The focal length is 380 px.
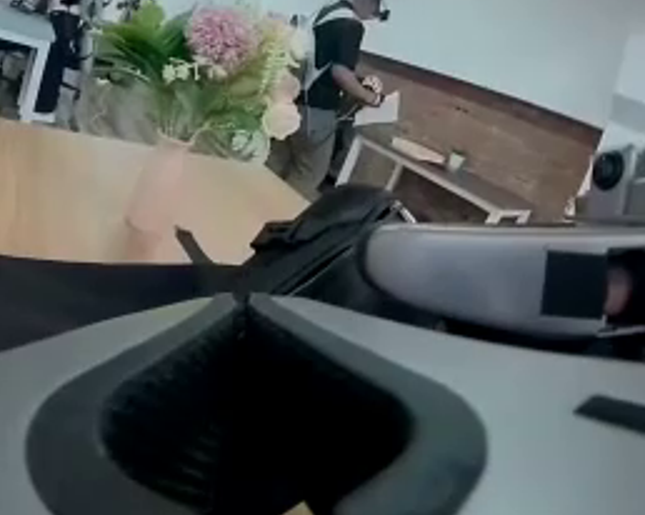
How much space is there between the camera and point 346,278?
238mm

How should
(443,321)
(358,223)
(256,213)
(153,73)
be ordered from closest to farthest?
(443,321)
(358,223)
(153,73)
(256,213)

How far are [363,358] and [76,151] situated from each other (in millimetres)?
614

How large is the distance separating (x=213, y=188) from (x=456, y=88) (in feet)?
8.862

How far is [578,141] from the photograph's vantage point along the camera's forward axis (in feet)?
7.497

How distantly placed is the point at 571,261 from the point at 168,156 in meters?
0.408

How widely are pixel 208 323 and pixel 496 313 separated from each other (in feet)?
0.264

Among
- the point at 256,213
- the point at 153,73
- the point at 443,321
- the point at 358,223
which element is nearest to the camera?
the point at 443,321

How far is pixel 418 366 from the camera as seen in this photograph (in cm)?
8.2

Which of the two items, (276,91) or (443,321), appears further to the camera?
(276,91)

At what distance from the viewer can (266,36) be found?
0.304 meters

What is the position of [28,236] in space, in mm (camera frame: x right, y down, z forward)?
(-298, -1, 326)

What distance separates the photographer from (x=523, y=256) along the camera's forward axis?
0.109 meters

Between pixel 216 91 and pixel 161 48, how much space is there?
0.071 meters

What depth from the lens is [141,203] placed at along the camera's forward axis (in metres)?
0.428

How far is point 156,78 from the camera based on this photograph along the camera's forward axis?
32.2 centimetres

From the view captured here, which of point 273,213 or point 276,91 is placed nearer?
point 276,91

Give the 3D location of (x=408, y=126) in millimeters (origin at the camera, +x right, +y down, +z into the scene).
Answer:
(752, -1049, 3064)

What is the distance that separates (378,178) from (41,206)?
2.916 metres

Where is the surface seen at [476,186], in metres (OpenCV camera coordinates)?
(1.014, -0.417, 2.472)

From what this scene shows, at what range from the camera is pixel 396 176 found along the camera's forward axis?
9.868ft

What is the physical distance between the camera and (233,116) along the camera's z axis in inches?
13.42

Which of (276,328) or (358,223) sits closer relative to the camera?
(276,328)
